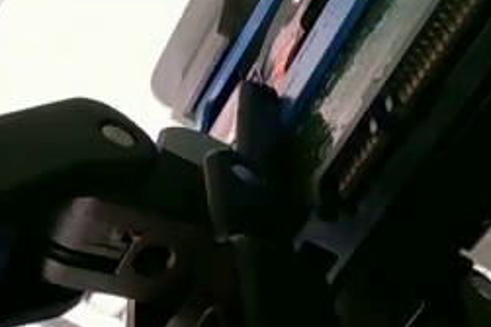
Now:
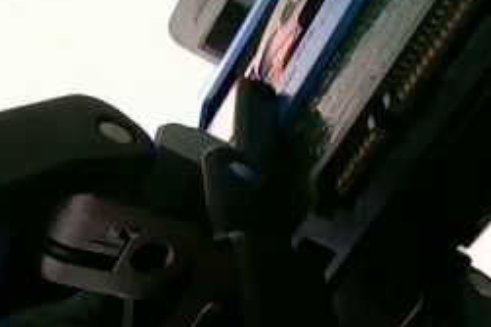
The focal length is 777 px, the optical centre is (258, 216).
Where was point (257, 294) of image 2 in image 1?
on the gripper
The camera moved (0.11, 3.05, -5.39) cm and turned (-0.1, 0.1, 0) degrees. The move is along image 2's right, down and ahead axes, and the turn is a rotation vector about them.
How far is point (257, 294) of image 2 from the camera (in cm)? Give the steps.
Match in image 1: it moves with the camera, so can't triangulate
Depth by eye ≈ 8.9 cm
